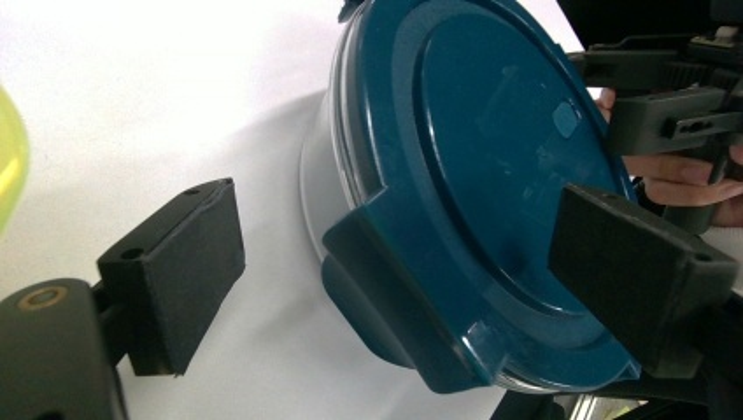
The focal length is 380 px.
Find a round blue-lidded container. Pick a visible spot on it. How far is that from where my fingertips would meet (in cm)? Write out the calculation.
Where the fingertips would meet: pixel (388, 193), depth: about 10.8 cm
Round blue-lidded container: pixel (458, 133), depth: about 11.0 cm
Ahead = object depth - fingertip depth = 11.0 - 10.8 = 0.2 cm
Right of the fingertips: about 2.0 cm
Down from the fingertips: about -1.8 cm
Straight-line distance = sqrt(ahead^2 + right^2 + down^2) = sqrt(0.2^2 + 2.0^2 + (-1.8)^2) = 2.7 cm
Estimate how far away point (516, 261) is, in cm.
9.6
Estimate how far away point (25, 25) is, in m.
0.116
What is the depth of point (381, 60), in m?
0.103
